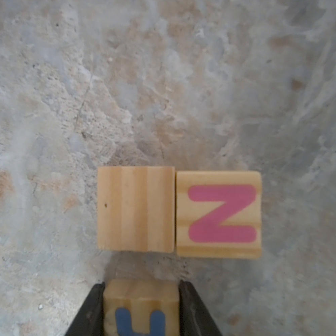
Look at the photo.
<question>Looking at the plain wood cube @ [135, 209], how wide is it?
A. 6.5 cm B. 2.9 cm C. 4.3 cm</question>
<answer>B</answer>
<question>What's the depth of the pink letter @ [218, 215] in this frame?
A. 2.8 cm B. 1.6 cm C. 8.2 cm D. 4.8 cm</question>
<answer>C</answer>
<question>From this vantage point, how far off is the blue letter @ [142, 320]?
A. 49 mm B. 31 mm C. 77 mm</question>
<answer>C</answer>
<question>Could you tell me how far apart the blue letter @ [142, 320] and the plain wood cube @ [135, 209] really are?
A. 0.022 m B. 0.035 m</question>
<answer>B</answer>
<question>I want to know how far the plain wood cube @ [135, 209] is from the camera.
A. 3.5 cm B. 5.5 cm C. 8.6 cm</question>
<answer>C</answer>
